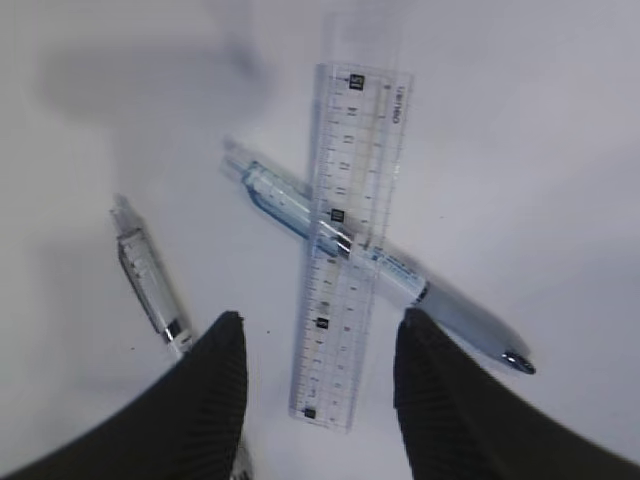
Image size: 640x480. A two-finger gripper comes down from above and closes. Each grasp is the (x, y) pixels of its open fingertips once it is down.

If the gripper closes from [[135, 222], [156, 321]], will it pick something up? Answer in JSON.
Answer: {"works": false, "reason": "finger_hits_object"}

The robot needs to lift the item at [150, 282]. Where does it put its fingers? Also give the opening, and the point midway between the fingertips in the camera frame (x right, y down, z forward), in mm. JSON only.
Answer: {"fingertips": [[119, 299], [188, 275]], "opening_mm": 37, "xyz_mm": [-75, 30, 220]}

